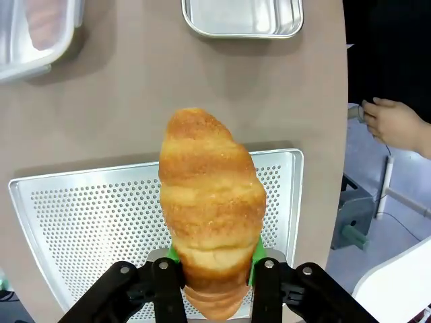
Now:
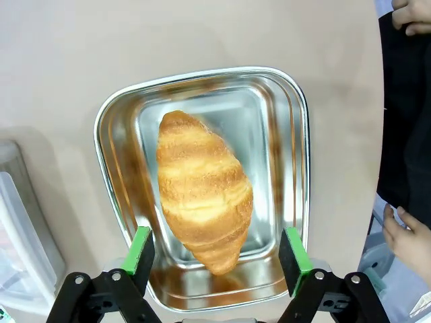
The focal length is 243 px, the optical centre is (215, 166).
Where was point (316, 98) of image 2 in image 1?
out of view
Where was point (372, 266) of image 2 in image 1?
[350, 224]
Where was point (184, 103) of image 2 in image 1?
out of view
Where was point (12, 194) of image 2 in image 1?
out of view
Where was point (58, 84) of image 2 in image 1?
out of view
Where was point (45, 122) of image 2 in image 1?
out of view
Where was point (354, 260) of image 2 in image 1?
[342, 79]
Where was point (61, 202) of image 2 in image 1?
out of view
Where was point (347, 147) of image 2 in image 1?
out of view
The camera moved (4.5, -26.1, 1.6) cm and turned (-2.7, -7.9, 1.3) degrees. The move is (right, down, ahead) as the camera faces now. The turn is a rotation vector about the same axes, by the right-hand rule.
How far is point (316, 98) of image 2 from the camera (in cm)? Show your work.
In image 1: out of view, so can't triangulate
Estimated depth ≈ 18.5 cm
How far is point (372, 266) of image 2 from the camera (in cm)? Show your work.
In image 1: (350, 224)
Lens distortion: too large to triangulate
Estimated depth ≈ 90.9 cm
